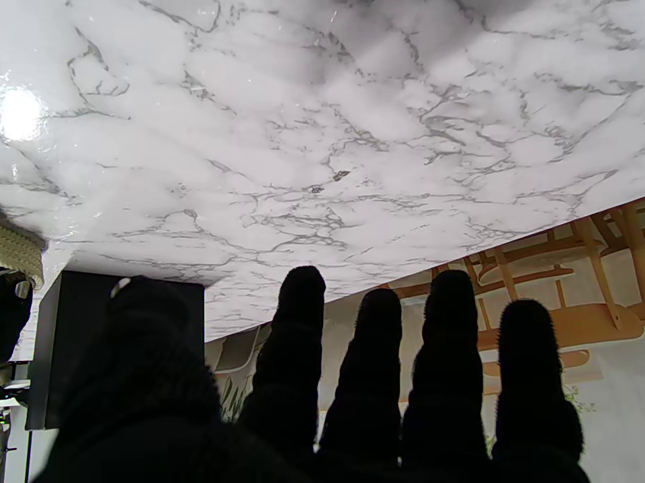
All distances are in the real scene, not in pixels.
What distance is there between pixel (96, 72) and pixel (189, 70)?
38 millimetres

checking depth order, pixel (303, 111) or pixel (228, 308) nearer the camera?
Pixel (303, 111)

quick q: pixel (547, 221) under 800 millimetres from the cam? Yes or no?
Yes

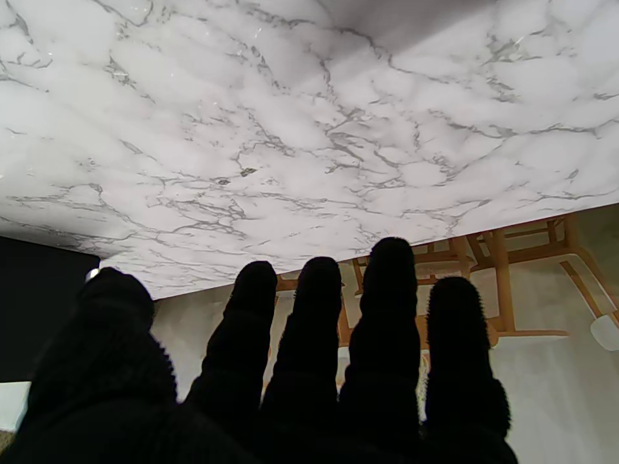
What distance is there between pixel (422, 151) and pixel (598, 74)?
100 millimetres

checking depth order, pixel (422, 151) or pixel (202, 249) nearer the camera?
Pixel (422, 151)

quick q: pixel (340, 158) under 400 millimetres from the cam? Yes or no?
Yes

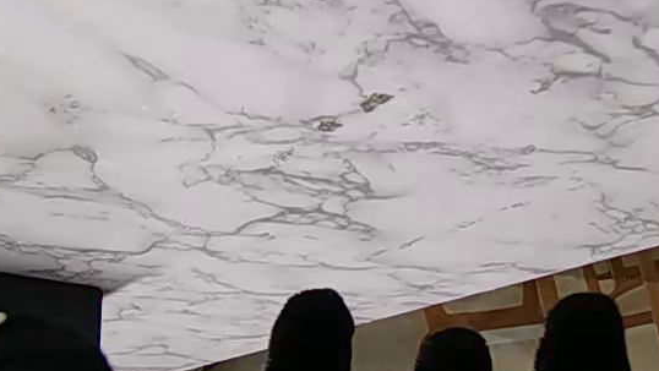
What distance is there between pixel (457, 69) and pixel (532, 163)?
94 millimetres

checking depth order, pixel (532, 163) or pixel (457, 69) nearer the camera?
Pixel (457, 69)

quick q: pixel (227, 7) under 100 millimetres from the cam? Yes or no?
No

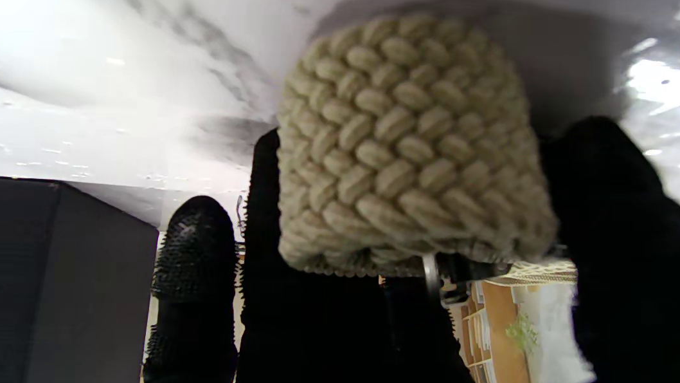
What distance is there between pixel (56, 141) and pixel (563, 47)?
140 millimetres

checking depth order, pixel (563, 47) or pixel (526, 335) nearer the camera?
Pixel (563, 47)

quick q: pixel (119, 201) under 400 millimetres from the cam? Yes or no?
Yes

